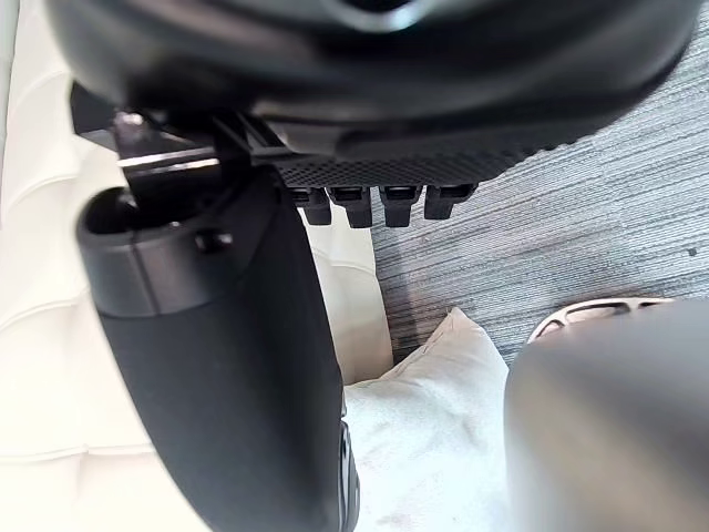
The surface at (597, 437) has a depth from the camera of 12.8 centimeters.
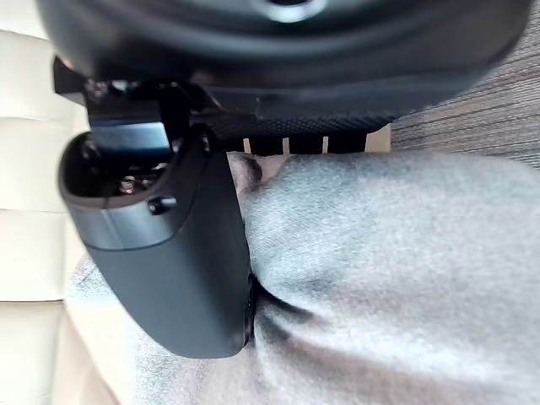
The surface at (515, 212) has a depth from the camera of 7.9 centimeters.
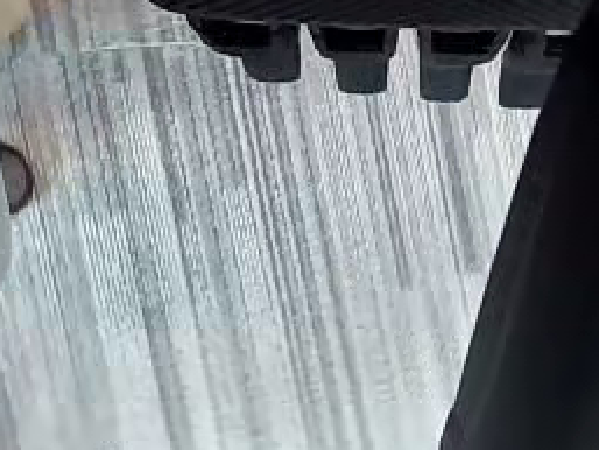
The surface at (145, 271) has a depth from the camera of 61.8 centimeters.
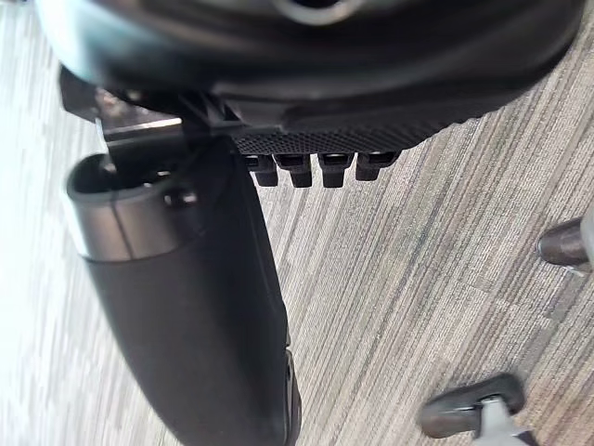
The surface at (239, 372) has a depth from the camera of 6.1 centimeters.
